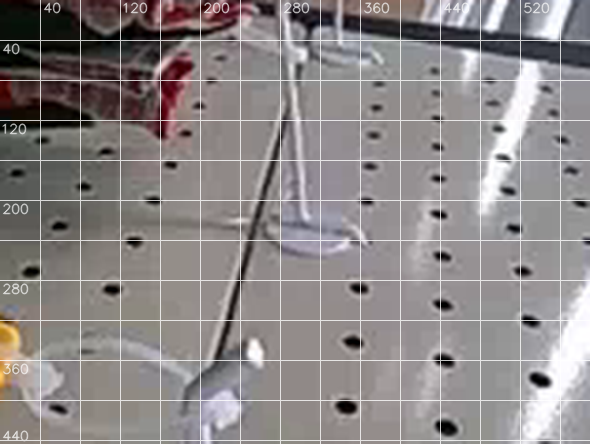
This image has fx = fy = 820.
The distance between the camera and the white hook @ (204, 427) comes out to 13 cm.
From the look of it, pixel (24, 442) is 22 cm from the camera.
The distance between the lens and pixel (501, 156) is 40 cm.
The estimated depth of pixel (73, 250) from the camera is 29 cm.
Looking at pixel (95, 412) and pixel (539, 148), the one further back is pixel (539, 148).
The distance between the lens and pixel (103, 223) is 31 cm.
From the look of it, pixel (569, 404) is 27 cm from the camera.
